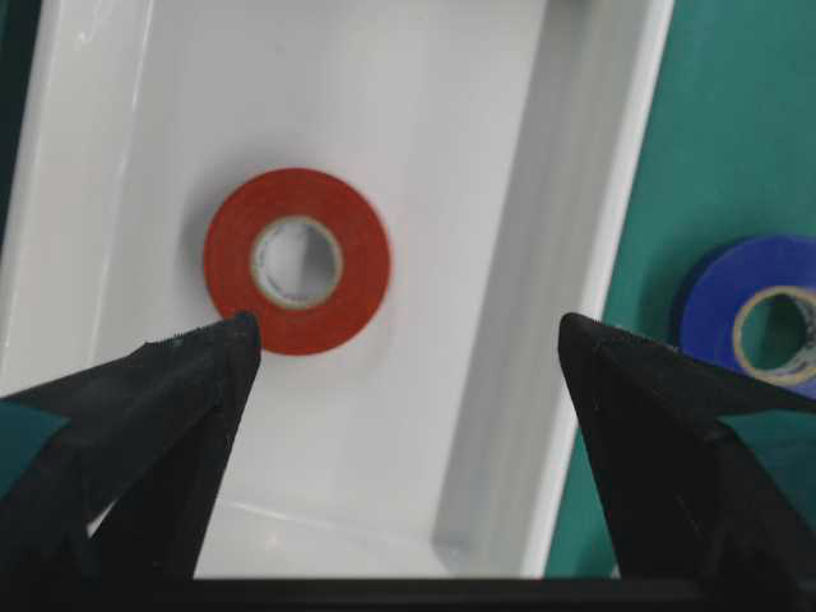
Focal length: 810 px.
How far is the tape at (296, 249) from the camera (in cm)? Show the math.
True size ~ 7.1 cm
Opposite edges: (224, 204), (371, 316)
Size in pixels = sqrt((371 - 224)**2 + (316 - 204)**2) = 185 px
Distance from the camera = focal length * true size / size in pixels = 810 * 7.1 / 185 = 31.1 cm
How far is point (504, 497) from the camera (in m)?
0.330
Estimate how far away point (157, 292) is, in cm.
33.6
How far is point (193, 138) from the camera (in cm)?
33.0
